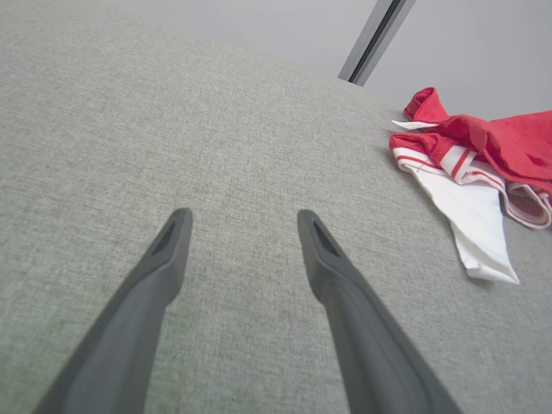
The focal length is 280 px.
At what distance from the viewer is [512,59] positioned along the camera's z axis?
645mm

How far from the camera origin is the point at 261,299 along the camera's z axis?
0.128m

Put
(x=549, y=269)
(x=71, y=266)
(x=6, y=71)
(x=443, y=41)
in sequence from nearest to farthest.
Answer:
1. (x=71, y=266)
2. (x=6, y=71)
3. (x=549, y=269)
4. (x=443, y=41)

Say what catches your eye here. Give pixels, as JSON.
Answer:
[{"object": "garment", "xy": [525, 150]}]

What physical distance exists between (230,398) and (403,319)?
93mm

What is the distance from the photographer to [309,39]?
624 mm

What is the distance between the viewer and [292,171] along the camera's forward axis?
18.9 cm

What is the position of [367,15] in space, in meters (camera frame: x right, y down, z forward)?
(0.195, -0.407, 0.594)

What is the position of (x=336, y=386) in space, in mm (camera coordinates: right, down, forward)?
(25, 74, 120)

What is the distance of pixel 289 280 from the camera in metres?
0.138

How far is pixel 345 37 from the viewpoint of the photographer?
0.624m

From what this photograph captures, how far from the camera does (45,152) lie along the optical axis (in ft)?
0.445

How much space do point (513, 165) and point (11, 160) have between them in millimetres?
332

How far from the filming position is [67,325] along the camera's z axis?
0.098 m

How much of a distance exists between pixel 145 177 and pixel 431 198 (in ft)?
0.640

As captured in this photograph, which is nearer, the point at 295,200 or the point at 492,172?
the point at 295,200

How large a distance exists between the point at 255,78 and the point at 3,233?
231 mm

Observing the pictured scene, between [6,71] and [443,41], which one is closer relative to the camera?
[6,71]
